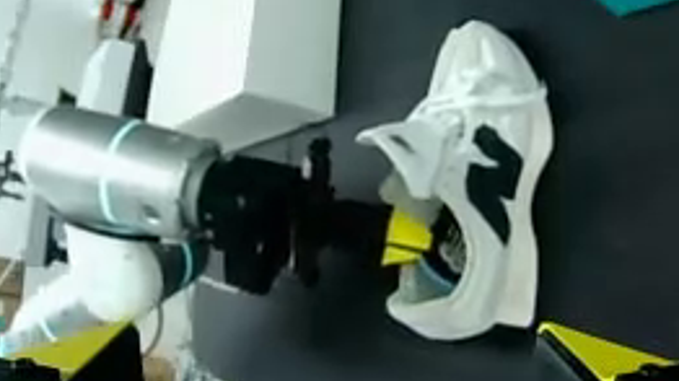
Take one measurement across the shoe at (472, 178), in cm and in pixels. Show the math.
Physical size ~ 13.9 cm
Endpoints: (383, 194), (542, 167)
Size in pixels = sqrt((542 - 383)**2 + (194 - 167)**2) = 161 px
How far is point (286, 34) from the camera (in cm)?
70.2
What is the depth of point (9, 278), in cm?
358.7
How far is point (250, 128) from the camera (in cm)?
80.0
